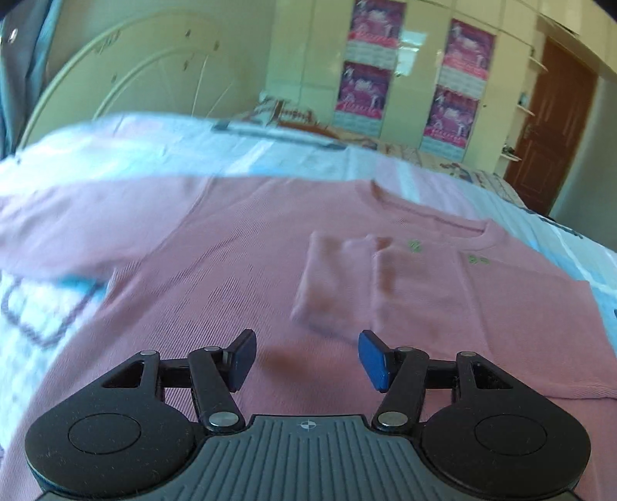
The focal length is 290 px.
### What's the depth of point (498, 172) in this frame? No need to be exact.
8 feet.

### How far apart are point (415, 41) and point (533, 159) in real space, point to point? No need to be exact.
6 feet.

### Estimate, in the real 3D scene, the distance from point (202, 325) to point (498, 172). No need to be exact.
10 feet.

### Estimate, in the real 3D scene, the distance from point (476, 139) to point (466, 175). No need to be exact.
3 feet.

### Looking at this photo, what's the depth of point (476, 139)? No need to be exact.
7 feet.

### Say which is more distant from the camera: point (202, 325) or point (533, 159).
Point (533, 159).

### Please tell me the depth of point (466, 175) as seen from the camera. No need to be exact.
5 feet.

### What distance is point (378, 123) from the camera at? No need to be exact.
7 feet.

